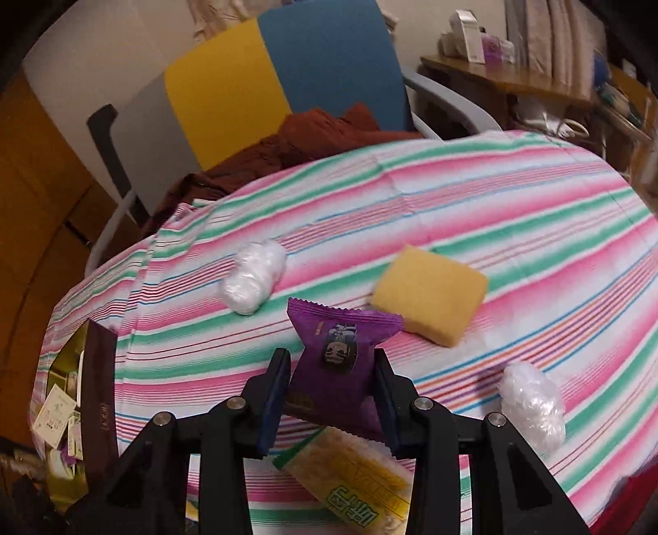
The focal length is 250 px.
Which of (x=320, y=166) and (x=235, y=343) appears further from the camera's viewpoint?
(x=320, y=166)

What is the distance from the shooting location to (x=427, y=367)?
154mm

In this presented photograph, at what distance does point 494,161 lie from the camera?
0.231m

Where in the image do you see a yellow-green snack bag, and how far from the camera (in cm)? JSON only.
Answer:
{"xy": [353, 481], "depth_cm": 10.5}

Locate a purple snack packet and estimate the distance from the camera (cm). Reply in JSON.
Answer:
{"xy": [337, 362], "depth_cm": 10.8}

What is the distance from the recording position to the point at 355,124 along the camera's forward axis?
0.501m

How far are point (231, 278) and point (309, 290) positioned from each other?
66mm

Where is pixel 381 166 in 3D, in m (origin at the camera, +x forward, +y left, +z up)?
(0.267, -0.063, 0.142)

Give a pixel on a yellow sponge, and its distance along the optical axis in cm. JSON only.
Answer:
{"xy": [432, 304], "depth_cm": 14.3}

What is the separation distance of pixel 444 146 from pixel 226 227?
0.294 meters

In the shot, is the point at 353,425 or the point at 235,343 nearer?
the point at 353,425

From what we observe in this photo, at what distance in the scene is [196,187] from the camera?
543 millimetres

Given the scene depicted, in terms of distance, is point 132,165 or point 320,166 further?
point 132,165

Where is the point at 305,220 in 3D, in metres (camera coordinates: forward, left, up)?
(0.260, 0.023, 0.071)

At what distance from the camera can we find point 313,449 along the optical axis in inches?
4.73

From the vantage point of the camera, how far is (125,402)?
199 millimetres

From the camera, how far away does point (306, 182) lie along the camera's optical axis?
0.293 meters

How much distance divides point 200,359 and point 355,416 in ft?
0.570

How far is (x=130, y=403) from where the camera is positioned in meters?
0.198

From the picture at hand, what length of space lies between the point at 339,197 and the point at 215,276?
0.528ft
